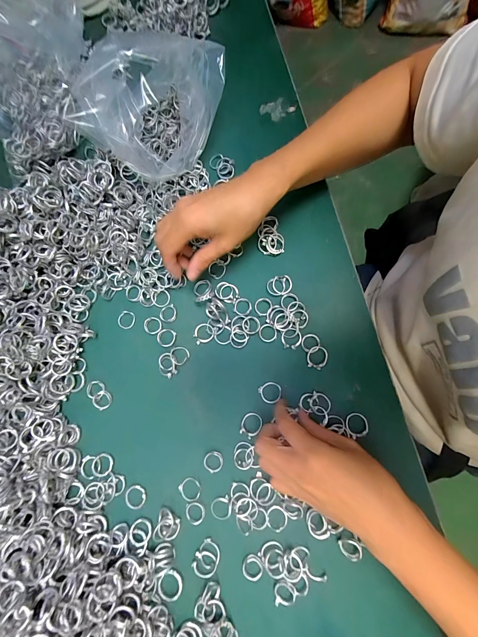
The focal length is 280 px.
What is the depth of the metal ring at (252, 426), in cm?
30.0
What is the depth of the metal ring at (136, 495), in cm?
29.6
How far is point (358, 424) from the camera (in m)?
0.29
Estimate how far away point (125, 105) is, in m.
0.29
